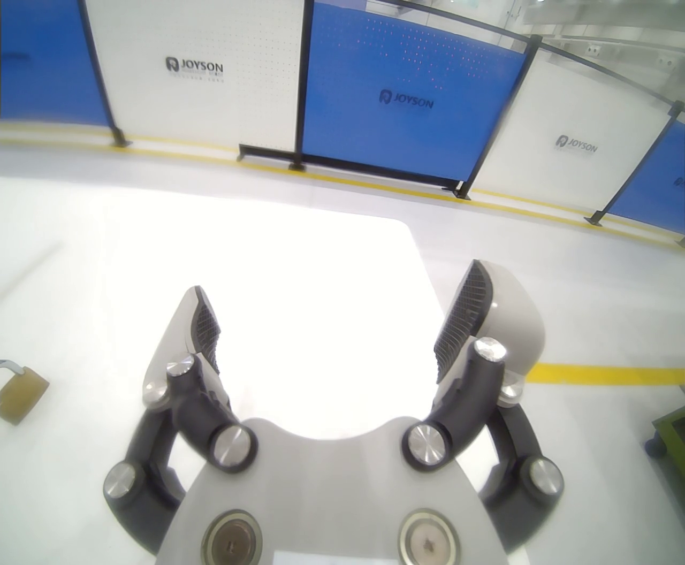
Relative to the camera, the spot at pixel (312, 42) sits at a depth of 1.55 meters.
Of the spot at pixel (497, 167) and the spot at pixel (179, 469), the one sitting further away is the spot at pixel (497, 167).
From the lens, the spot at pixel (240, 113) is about 1.84 meters away.
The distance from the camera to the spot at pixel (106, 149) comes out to 1.87 meters.
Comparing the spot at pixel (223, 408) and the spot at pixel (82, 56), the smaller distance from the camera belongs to the spot at pixel (223, 408).
